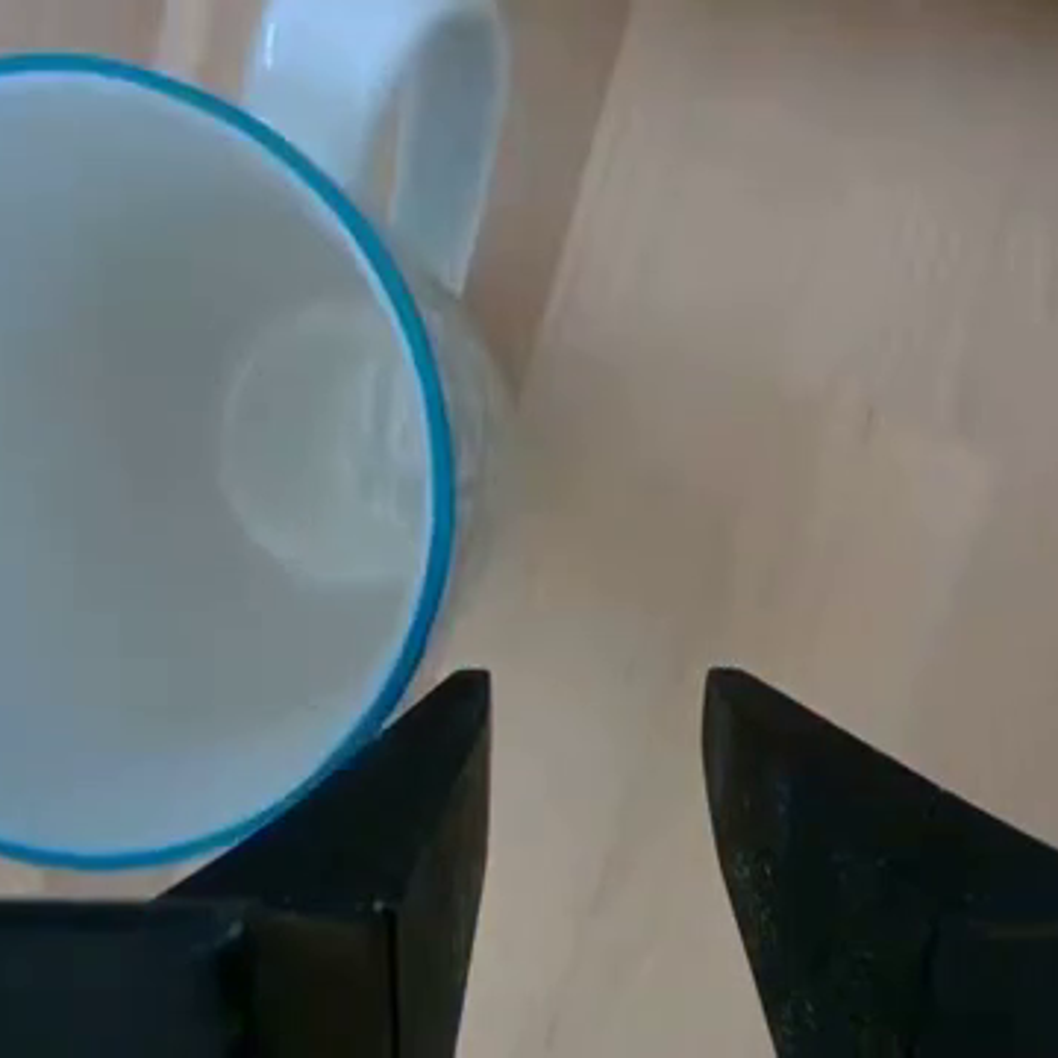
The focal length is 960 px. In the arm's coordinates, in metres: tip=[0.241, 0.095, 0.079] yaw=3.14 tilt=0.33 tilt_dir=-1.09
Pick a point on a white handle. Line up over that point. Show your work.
White handle: at (351, 54)
Going straight down, the gripper lands at: (622, 605)
Error right in the picture ≈ -0.026 m
Error up in the picture ≈ 0.073 m
Picture right, in the arm's axes = (cos(yaw), sin(yaw)) = (cos(3.14), sin(3.14)) = (-1.000, 0.002)
Picture up, in the arm's axes = (-sin(yaw), cos(yaw)) = (-0.002, -1.000)
Move = error right × picture right + error up × picture up = -0.026 × (-1.000, 0.002) + 0.073 × (-0.002, -1.000) = (0.026, -0.073) m
Goal = tip + move = (0.241, 0.095) + (0.026, -0.073) = (0.267, 0.022) m
Distance to move = √(0.026² + (-0.073)²) = 0.077 m
Lined up before moving (within 0.02 m)? 0.077 ≥ 0.02, so no
